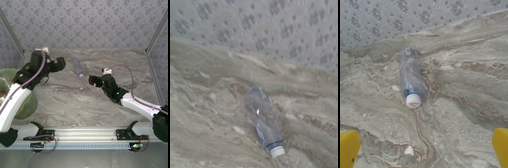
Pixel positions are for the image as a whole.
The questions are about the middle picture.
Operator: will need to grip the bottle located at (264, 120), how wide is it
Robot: Roughly 61 millimeters.
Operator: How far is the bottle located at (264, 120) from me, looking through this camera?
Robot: About 471 millimeters from the camera.
